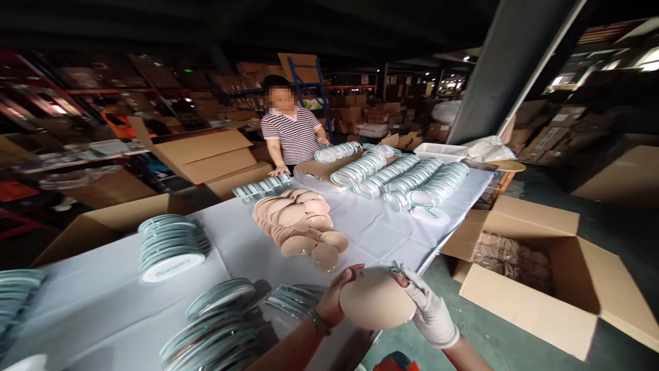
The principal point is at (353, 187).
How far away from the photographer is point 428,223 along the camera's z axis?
2.588 feet

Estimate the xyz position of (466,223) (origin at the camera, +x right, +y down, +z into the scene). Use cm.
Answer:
(99.0, 42.2, 143.7)

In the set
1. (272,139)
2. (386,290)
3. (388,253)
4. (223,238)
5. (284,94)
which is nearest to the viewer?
(386,290)

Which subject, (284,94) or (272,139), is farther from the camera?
(272,139)

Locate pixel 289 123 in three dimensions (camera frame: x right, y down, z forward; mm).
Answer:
(-498, -654, 1263)

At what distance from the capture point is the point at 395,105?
12.986 ft

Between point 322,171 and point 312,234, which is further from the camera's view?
point 322,171

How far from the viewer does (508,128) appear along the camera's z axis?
1.46 meters

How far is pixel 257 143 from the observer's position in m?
2.72

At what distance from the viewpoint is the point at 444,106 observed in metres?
2.52

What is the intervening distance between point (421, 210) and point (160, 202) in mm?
2343

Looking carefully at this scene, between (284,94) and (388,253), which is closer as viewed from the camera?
(388,253)

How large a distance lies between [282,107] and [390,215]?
3.676ft

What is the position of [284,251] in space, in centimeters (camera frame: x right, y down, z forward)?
(-29.1, 35.9, 68.3)

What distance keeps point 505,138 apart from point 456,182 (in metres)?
1.13

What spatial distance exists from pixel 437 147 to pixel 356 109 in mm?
3480

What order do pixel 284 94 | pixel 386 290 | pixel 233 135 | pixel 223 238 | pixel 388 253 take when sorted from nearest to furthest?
1. pixel 386 290
2. pixel 388 253
3. pixel 223 238
4. pixel 284 94
5. pixel 233 135

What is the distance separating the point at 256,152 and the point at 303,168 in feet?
6.11

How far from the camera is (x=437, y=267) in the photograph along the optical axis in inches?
53.15

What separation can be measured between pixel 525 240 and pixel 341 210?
72.04 inches

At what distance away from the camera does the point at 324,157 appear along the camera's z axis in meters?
1.24

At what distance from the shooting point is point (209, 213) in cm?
102.4

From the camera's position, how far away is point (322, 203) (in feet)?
2.62
